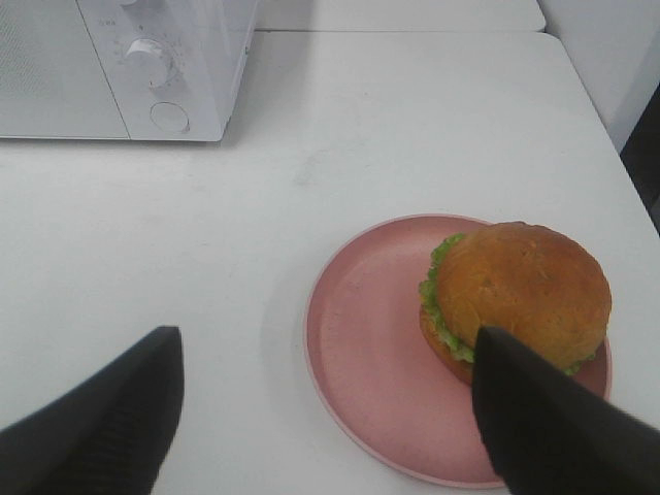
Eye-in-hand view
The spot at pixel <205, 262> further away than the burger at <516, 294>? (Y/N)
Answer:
Y
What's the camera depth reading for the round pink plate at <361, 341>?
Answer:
approx. 0.389m
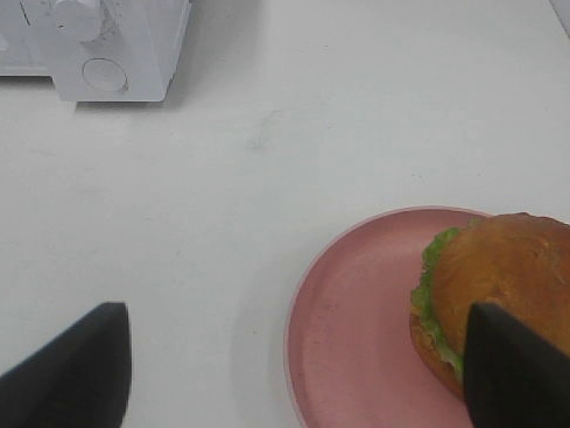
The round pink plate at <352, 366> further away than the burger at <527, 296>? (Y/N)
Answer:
Y
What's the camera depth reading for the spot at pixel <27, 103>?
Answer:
approx. 0.544m
